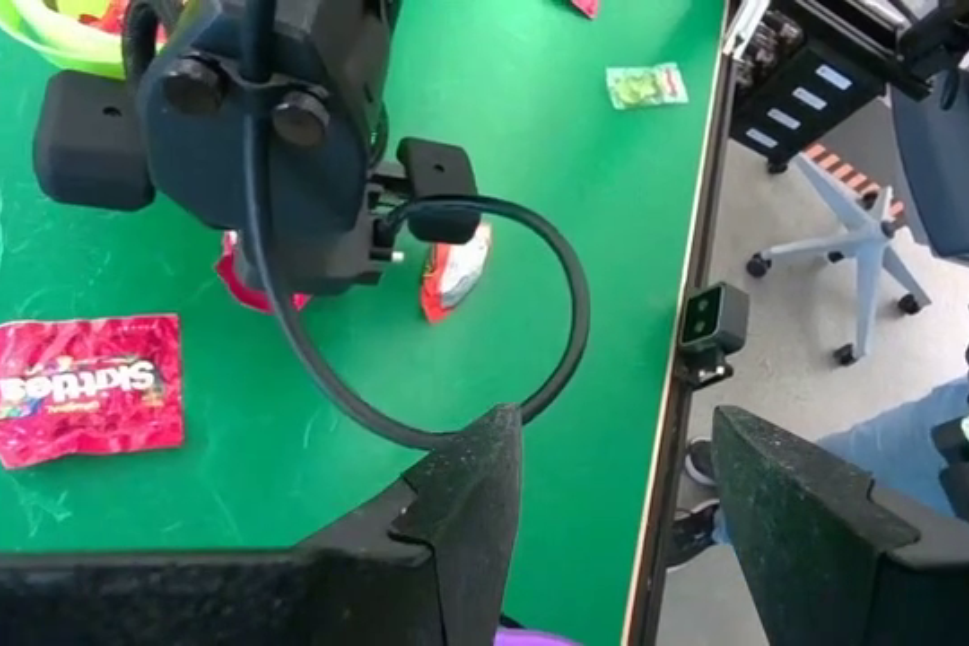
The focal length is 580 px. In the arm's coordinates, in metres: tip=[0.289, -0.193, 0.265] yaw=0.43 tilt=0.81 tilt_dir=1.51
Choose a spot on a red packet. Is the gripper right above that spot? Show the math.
Red packet: at (85, 379)
Where the gripper would land: (383, 501)
Gap right in the image ≈ -0.151 m
Gap up in the image ≈ 0.055 m
Image right, in the arm's axes = (cos(yaw), sin(yaw)) = (cos(0.43), sin(0.43)) = (0.909, 0.417)
Image up, in the arm's axes = (-sin(yaw), cos(yaw)) = (-0.417, 0.909)
Move = gap right · image right + gap up · image up = -0.151 · (0.909, 0.417) + 0.055 · (-0.417, 0.909) = (-0.160, -0.013) m
Target = tip + move = (0.289, -0.193) + (-0.160, -0.013) = (0.129, -0.206) m
Length of the move = √((-0.160)² + (-0.013)²) = 0.161 m
Lined up (within 0.02 m)? 0.161 ≥ 0.02, so no
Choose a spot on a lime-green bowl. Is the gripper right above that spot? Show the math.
Lime-green bowl: at (88, 60)
Where the gripper would land: (383, 501)
Gap right in the image ≈ -0.155 m
Gap up in the image ≈ 0.173 m
Image right, in the arm's axes = (cos(yaw), sin(yaw)) = (cos(0.43), sin(0.43)) = (0.909, 0.417)
Image up, in the arm's axes = (-sin(yaw), cos(yaw)) = (-0.417, 0.909)
Move = gap right · image right + gap up · image up = -0.155 · (0.909, 0.417) + 0.173 · (-0.417, 0.909) = (-0.213, 0.093) m
Target = tip + move = (0.289, -0.193) + (-0.213, 0.093) = (0.076, -0.100) m
Length of the move = √((-0.213)² + 0.093²) = 0.232 m
Lined up (within 0.02 m)? 0.232 ≥ 0.02, so no
